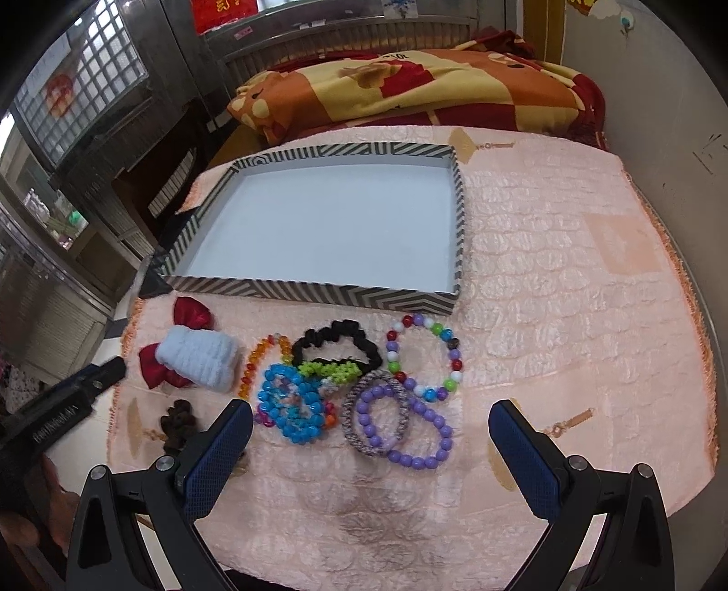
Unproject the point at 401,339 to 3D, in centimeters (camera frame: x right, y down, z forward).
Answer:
(2.8, 1.4, 22.8)

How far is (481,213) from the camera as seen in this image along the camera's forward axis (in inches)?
10.92

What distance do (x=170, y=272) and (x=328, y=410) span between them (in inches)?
10.03

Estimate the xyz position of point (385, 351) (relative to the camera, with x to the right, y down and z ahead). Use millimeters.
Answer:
(15, 24, 225)

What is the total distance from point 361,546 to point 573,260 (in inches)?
13.19

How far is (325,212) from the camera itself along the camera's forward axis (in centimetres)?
30.4

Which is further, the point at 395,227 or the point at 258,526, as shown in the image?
the point at 395,227

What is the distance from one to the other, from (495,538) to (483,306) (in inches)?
7.64

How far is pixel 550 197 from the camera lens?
28.0 cm

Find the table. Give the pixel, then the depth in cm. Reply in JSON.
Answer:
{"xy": [568, 291], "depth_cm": 22.4}

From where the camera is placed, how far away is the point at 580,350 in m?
0.198

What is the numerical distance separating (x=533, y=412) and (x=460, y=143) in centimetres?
35.5

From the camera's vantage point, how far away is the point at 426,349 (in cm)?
22.1

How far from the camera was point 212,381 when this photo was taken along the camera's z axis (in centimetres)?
20.4

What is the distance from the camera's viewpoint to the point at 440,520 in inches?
6.35

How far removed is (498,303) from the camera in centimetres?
22.9

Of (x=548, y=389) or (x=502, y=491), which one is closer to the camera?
(x=502, y=491)

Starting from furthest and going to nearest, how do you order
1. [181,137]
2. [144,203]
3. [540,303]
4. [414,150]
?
[181,137], [144,203], [414,150], [540,303]

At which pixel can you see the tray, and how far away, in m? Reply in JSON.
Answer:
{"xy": [314, 291], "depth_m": 0.227}
